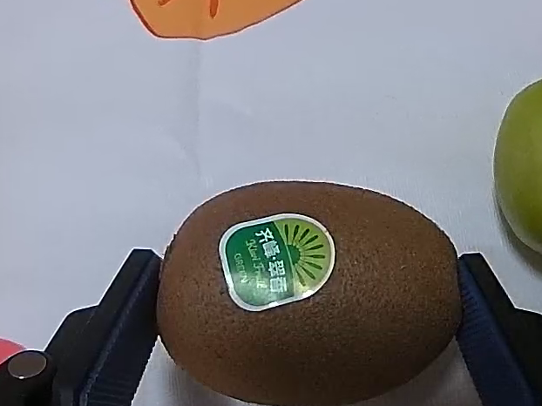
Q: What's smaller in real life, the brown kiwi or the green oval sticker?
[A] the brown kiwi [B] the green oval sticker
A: [B]
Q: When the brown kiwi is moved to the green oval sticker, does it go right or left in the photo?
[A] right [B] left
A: [B]
